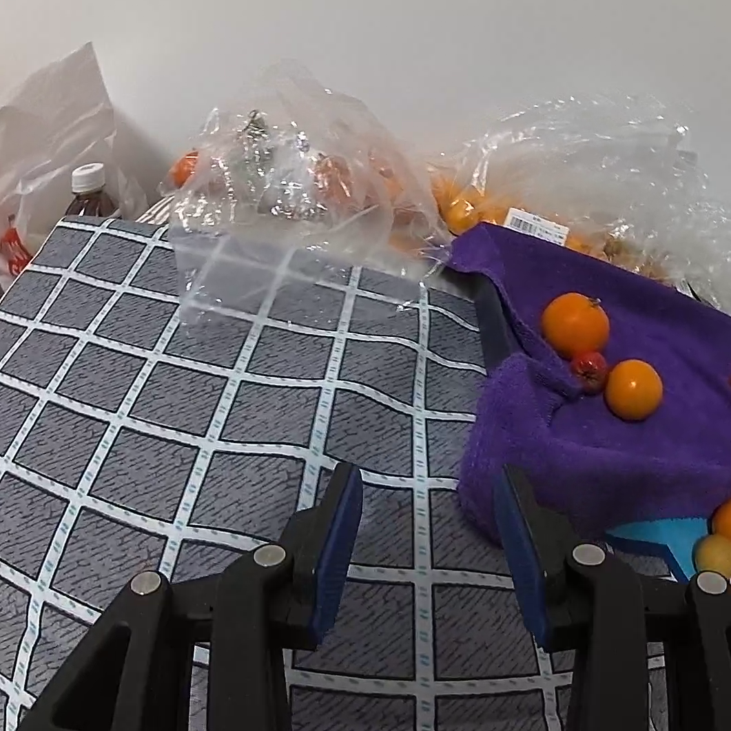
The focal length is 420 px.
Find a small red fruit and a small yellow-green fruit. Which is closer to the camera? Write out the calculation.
Small red fruit: pixel (590, 366), depth ~ 22.3 cm
Small yellow-green fruit: pixel (716, 552), depth ~ 15.4 cm
Depths: 15.4 < 22.3
Closer: small yellow-green fruit
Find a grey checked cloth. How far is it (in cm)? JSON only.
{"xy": [96, 441], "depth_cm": 12.6}
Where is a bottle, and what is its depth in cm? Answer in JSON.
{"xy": [88, 180], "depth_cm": 22.9}
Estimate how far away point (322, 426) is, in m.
0.16
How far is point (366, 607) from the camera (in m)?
0.12
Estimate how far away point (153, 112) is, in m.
0.34
